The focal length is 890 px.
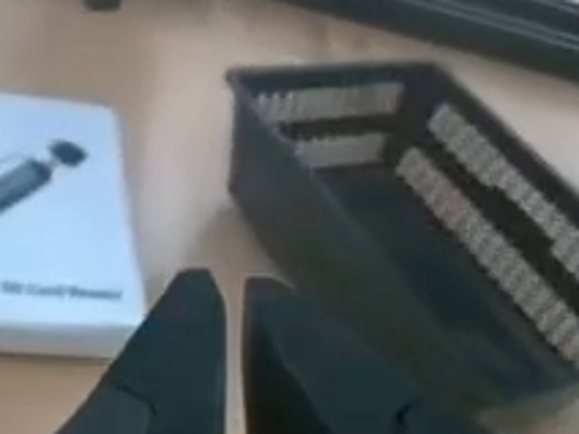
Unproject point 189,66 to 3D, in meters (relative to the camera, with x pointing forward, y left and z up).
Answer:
(0.429, 0.049, 0.073)

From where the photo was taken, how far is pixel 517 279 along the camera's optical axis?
0.364 m

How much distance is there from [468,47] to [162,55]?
8.03 inches

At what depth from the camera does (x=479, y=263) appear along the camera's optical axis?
0.377 metres

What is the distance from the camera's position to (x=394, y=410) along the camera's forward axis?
0.077 metres

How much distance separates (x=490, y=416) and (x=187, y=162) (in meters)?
0.161

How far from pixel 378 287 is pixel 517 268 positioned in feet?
0.319

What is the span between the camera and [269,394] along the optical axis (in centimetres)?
8.8

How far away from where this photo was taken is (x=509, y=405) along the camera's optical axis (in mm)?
272

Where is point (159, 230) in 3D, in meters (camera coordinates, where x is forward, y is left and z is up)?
(0.334, 0.050, -0.005)

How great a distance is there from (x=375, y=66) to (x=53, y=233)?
0.157m

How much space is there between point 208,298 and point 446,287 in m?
0.280

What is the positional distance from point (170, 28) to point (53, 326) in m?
0.227

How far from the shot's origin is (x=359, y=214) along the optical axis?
0.389 meters

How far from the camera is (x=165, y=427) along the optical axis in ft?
0.228

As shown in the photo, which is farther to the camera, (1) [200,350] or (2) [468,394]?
(2) [468,394]

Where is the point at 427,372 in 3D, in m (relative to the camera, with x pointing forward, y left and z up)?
(0.278, -0.040, -0.047)

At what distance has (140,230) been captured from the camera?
330mm

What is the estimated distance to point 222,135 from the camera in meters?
0.397
